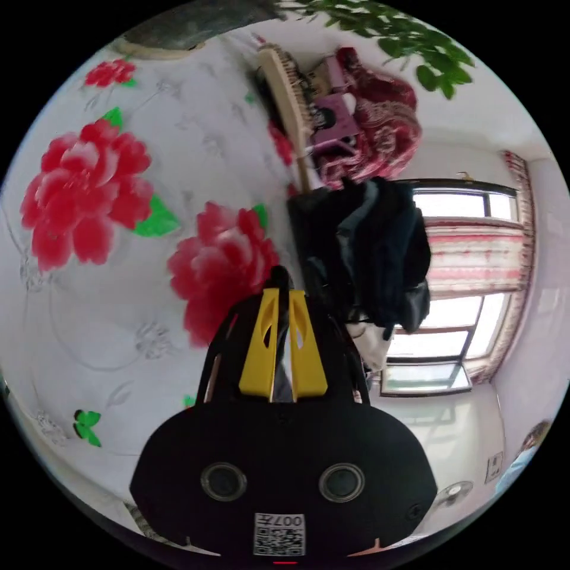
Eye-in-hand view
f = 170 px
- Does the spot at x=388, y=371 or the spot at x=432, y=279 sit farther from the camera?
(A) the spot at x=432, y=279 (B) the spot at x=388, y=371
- (B)
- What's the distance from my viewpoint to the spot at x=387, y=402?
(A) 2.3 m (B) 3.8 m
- (A)
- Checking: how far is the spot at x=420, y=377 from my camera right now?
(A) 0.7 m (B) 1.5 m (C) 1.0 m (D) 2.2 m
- (D)
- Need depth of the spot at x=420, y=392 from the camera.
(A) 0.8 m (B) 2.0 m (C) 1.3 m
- (B)
